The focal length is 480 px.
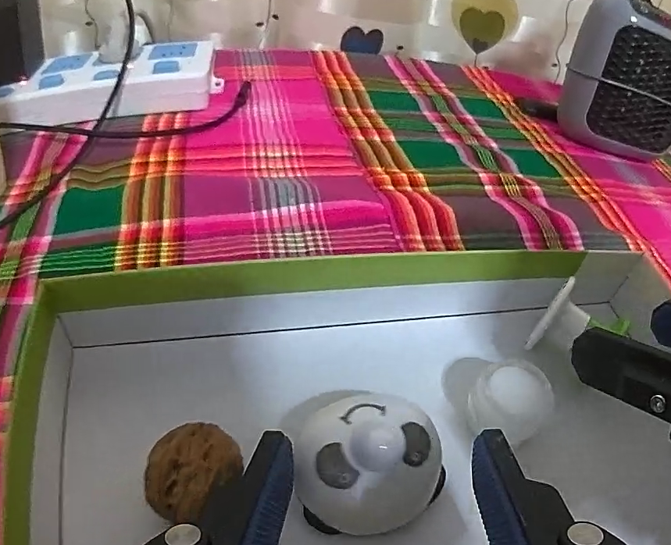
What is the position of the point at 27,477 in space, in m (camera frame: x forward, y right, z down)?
(0.100, -0.083, 0.051)

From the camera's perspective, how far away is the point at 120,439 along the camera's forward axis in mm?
135

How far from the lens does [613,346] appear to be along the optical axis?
0.407 feet

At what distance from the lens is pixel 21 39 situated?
0.245 metres

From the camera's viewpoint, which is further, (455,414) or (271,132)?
(271,132)

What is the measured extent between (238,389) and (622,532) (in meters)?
0.143

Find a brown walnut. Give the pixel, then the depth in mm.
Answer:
[191,471], 110 mm

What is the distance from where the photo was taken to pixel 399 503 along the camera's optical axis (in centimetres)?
11.9

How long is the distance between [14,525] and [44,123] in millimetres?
264

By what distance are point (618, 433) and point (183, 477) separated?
156 millimetres

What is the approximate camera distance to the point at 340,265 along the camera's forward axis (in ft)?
0.510

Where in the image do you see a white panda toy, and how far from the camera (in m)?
(367, 464), 0.120 m

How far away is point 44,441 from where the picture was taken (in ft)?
0.382

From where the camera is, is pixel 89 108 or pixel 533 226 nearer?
pixel 533 226

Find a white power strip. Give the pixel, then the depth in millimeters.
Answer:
[132,88], 272 millimeters

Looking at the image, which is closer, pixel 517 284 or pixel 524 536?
pixel 524 536

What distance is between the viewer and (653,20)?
261mm

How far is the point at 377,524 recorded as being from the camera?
11.6 cm

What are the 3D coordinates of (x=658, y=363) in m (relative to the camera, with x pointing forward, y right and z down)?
(0.110, 0.089, 0.024)

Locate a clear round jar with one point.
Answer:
(508, 397)

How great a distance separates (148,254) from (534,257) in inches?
6.15
